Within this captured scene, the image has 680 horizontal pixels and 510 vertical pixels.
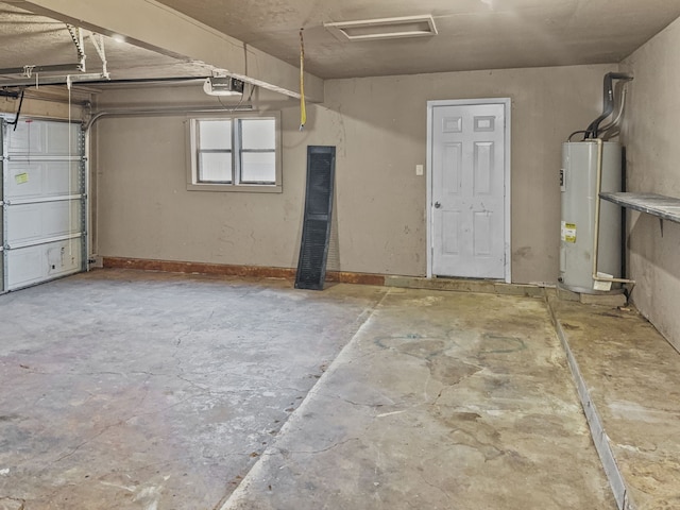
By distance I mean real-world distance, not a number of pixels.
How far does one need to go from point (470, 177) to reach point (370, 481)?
4.43 m

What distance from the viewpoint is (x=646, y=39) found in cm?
470

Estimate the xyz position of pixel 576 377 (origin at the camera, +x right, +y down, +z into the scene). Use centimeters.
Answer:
(145, 75, 359)

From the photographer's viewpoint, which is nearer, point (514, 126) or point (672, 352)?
point (672, 352)

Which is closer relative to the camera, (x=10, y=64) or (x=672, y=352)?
(x=672, y=352)

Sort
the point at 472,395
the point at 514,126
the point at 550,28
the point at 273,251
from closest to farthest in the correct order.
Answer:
the point at 472,395 < the point at 550,28 < the point at 514,126 < the point at 273,251

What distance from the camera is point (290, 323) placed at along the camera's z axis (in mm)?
5133

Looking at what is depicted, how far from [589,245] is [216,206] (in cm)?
440

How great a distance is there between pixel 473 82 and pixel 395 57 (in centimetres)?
122

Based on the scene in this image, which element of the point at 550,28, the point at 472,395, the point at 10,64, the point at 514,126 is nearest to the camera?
the point at 472,395

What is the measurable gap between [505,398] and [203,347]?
225 centimetres

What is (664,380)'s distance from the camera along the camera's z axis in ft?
11.0

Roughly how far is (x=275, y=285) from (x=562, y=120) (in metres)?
3.58

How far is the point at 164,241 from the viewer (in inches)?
303

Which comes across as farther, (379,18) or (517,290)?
(517,290)

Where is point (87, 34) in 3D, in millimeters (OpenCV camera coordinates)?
(-1742, -1522, 4043)

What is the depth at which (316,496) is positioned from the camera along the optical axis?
2.40 metres

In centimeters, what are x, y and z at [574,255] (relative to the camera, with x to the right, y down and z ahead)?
(219, 0, 548)

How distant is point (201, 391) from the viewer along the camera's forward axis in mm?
3566

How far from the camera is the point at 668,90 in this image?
4.21m

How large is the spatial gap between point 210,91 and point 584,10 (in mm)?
3505

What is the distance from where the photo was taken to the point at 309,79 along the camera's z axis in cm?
632

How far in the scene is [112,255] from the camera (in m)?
7.93
